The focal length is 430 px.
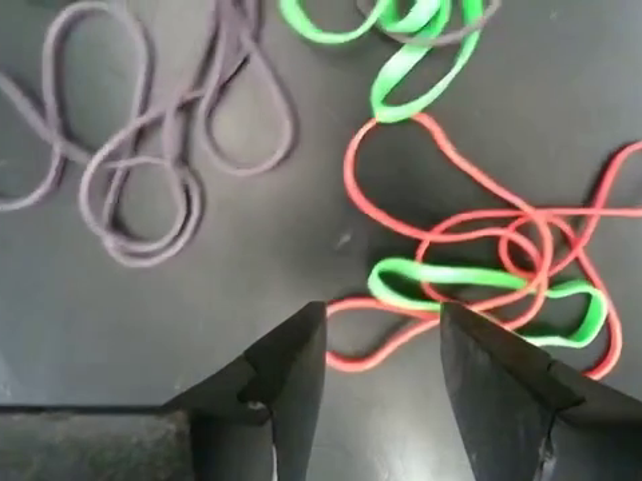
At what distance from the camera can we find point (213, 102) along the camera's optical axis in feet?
0.448

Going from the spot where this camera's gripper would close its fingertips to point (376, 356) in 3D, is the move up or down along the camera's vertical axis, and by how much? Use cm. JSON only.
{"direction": "down", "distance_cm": 1.9}

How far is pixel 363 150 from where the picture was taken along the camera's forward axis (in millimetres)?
135

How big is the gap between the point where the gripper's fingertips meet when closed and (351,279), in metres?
0.037

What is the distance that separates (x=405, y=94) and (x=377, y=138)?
0.61 inches

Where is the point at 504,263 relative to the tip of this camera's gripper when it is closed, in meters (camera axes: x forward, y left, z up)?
(0.026, -0.042, 0.013)

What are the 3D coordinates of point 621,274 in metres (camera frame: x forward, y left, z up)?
(0.135, -0.098, -0.011)

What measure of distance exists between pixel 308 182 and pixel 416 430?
0.096 meters

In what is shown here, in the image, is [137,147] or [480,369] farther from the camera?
[137,147]

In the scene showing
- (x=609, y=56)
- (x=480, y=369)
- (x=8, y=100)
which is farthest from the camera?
(x=8, y=100)

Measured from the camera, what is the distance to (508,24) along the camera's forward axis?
0.124 m

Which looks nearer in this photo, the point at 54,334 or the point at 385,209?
the point at 385,209

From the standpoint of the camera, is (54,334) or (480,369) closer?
(480,369)

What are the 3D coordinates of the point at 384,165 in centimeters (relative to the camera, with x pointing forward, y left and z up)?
(13.5, -2.0, 2.4)

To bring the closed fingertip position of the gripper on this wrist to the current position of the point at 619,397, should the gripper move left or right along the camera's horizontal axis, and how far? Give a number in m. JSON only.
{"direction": "right", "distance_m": 0.026}

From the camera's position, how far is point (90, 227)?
149 millimetres

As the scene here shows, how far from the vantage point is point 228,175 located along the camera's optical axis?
141 millimetres

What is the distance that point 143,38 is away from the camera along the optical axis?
0.135m

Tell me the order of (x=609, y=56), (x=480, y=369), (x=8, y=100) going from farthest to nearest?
(x=8, y=100), (x=609, y=56), (x=480, y=369)

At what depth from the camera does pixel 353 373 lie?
151 mm

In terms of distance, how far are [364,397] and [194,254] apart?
3.03 inches

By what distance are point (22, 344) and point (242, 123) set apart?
4.47 inches

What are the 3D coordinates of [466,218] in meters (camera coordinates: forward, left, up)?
(0.134, -0.046, 0.007)

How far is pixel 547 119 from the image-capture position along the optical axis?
0.419 feet

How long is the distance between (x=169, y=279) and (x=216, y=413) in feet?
0.389

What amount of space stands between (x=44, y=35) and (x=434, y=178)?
0.128 meters

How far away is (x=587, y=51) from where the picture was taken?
0.403ft
